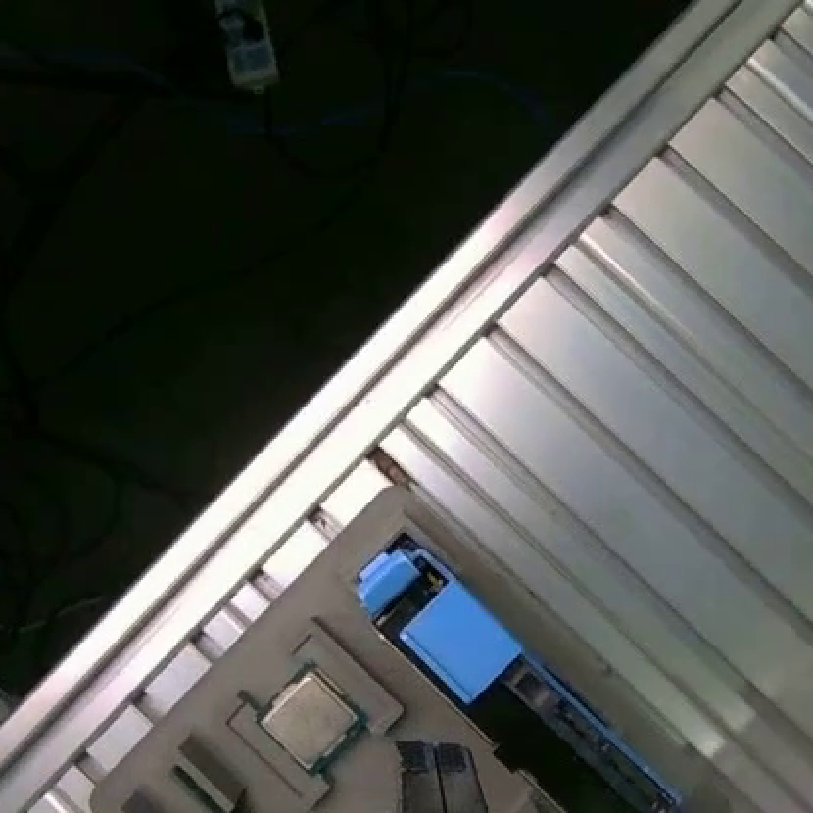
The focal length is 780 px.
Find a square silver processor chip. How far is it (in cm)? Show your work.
Position in the image: (308, 716)
Edge pixels: (282, 691), (338, 748)
Size in the image = √((338 - 282)² + (748 - 691)²) = 80 px
Actual size ≈ 3.5 cm
Distance = focal length × actual size / size in the image = 780 × 3.5 / 80 = 34.1 cm
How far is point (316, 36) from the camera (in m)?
1.212
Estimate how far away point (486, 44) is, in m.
1.215
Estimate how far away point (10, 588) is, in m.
1.202
